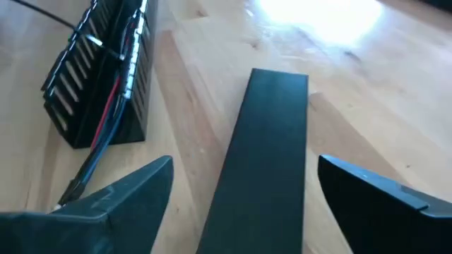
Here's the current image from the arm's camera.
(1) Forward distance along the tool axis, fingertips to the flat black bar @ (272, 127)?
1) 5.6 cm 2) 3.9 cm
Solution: 1
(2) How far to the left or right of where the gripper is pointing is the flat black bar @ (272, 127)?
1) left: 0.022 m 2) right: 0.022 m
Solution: 2
